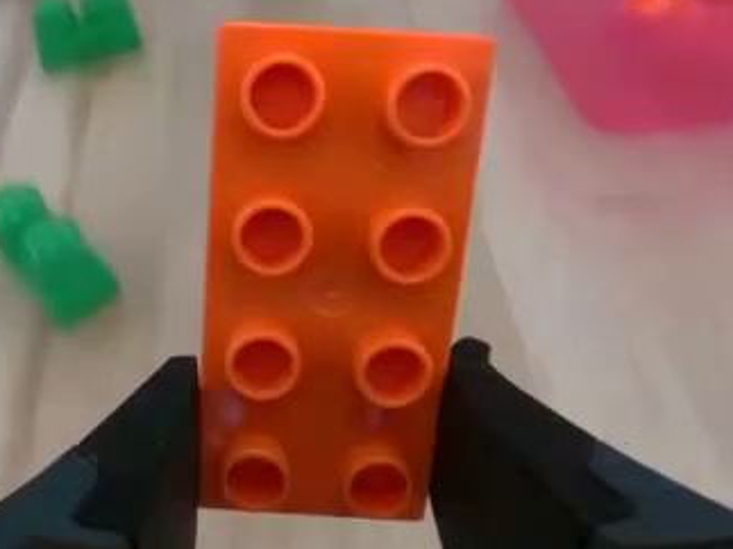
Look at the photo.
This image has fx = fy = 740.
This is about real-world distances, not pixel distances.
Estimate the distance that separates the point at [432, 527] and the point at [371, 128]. 17.7 cm
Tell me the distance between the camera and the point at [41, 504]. 5.9 cm
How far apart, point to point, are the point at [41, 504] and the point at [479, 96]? 6.3 cm
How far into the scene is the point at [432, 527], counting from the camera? 23.5 cm
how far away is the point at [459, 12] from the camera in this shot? 42.7 cm
